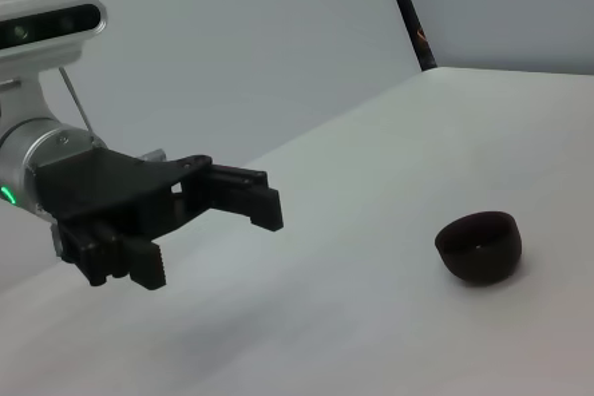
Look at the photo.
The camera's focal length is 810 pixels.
Grasp planning: width of the small dark bowl @ (479, 245)? (Unit: centimeters) Number only.
5.0
What depth does the camera see the small dark bowl @ (479, 245) at? (Unit: centimeters) Number only.
51.3
